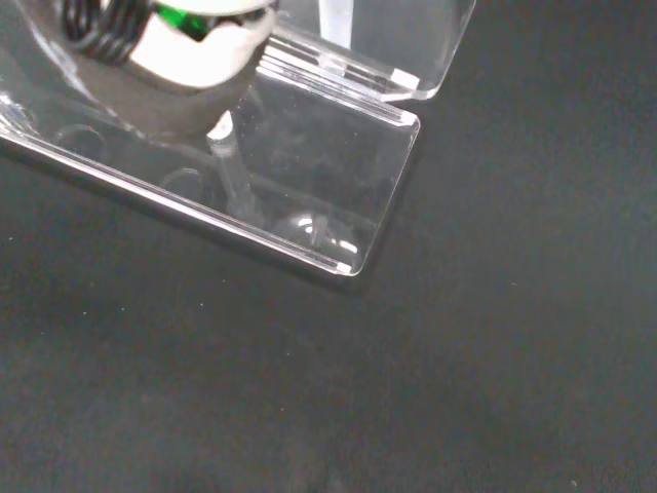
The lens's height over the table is 30.8 centimeters.
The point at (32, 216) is 0.0 centimeters above the table.
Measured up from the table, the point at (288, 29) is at 17.4 centimeters.
